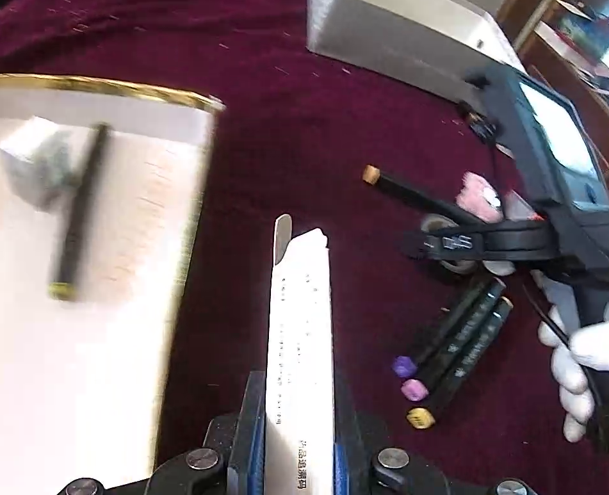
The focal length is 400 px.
How far from the camera would you say the long white box @ (298, 428) is in centimetres? Answer: 9.5 cm
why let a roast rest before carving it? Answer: so it keeps more of its juices
Tell me which of the point at (370, 6) and the point at (319, 177) sits nearer to the lens. Answer: the point at (319, 177)
Would you say the point at (325, 201) or the point at (543, 247) is farther from the camera? Answer: the point at (325, 201)
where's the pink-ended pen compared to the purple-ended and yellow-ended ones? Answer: It's lying between the purple-ended and yellow-ended ones.
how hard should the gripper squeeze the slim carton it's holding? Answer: lightly, so it doesn't crush
Can you estimate how far the long white box @ (298, 428) is from the point at (319, 177) in centimetres? Answer: 25.5 cm
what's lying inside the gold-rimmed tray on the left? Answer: a black marker and a crumpled, clear-looking lump
